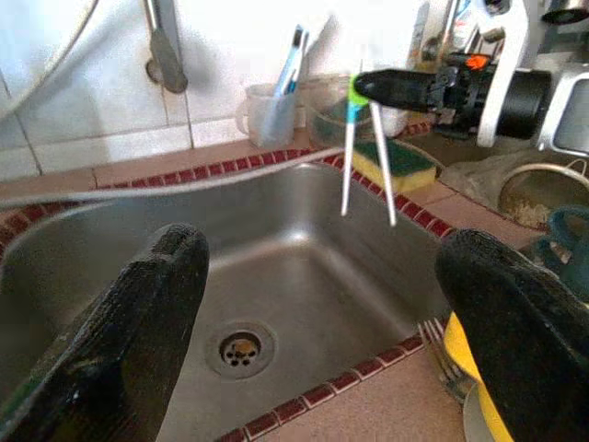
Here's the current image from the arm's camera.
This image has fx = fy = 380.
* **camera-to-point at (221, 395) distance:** 399 millimeters
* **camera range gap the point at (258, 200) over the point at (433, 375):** 276 millimeters
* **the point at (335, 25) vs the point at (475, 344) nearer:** The point at (475, 344)
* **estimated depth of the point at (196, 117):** 511 millimeters
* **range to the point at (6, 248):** 345 millimeters
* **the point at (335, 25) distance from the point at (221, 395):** 520 millimeters
